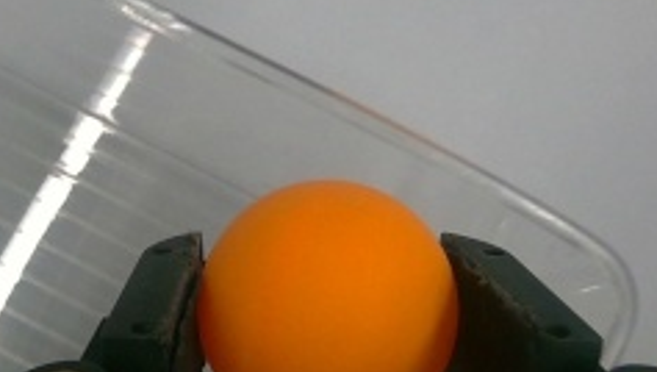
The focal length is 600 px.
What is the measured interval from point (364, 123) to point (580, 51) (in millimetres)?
77

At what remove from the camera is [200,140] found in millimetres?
185

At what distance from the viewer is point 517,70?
0.207 metres

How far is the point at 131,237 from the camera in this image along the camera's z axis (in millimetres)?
172

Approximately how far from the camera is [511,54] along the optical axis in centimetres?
20.8

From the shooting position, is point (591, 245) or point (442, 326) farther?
point (591, 245)

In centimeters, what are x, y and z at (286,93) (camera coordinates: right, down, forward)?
(-1.4, -2.9, 19.3)

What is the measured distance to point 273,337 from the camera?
0.073m

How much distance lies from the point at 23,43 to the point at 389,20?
11.6 centimetres

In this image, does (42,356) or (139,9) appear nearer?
(42,356)

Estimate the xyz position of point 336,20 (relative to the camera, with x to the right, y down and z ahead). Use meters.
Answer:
(0.002, -0.053, 0.201)

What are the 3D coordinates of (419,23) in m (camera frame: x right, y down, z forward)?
(0.029, -0.052, 0.206)

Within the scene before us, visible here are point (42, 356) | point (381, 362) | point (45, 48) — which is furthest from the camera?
point (45, 48)

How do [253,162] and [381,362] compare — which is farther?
[253,162]

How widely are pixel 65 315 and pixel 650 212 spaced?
0.184 meters

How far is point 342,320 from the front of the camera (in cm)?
7.2

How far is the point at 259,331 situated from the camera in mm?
73

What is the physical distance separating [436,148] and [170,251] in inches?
4.92

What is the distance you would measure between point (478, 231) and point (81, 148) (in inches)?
4.89

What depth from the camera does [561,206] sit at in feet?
0.652

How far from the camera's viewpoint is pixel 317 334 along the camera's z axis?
0.235 feet

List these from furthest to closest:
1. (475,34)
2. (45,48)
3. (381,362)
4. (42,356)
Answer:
(475,34) > (45,48) > (42,356) > (381,362)

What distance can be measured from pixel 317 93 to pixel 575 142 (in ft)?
0.278
